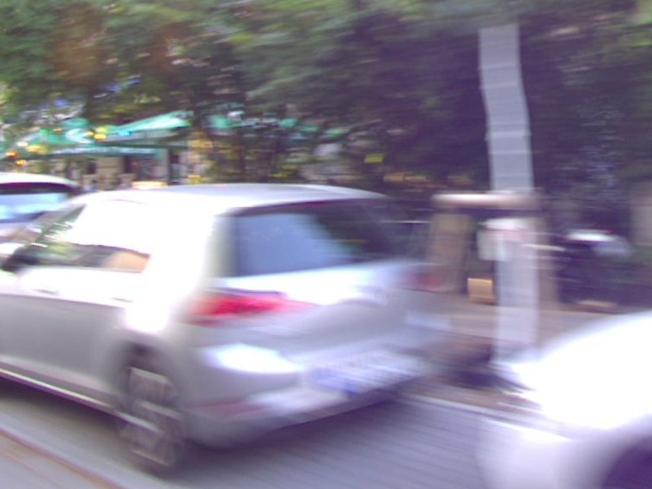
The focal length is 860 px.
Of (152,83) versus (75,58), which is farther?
(152,83)

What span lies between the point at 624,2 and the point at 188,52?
7688mm

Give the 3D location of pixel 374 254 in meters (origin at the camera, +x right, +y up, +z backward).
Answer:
(0.27, -0.05, -4.72)

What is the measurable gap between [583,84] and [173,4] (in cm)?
646

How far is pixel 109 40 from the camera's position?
1242cm

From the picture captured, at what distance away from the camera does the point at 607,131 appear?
8941 mm

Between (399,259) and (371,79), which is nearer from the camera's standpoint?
(399,259)

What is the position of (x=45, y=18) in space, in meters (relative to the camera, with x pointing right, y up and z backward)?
(-3.67, 2.96, -12.17)

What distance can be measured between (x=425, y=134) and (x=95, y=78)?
5.25 metres

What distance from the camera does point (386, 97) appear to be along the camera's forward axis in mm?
10932

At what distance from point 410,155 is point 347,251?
19.0 ft

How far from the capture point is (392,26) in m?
8.69

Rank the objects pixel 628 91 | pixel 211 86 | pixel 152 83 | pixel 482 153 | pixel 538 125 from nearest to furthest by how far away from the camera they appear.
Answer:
pixel 628 91, pixel 538 125, pixel 482 153, pixel 211 86, pixel 152 83

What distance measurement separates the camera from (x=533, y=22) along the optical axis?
9324 mm

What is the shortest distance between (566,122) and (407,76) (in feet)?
6.43

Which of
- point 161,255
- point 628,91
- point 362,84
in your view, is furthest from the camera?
point 362,84

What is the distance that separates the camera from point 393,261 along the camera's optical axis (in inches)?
189

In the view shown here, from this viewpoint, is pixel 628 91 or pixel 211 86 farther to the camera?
pixel 211 86

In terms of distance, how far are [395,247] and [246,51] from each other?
7.68 meters

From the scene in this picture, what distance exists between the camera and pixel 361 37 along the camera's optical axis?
30.9ft

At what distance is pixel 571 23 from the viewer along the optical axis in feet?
28.7

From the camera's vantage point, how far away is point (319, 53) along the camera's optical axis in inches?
399

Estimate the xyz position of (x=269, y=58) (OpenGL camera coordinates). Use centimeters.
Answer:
(-75, 251, -1203)
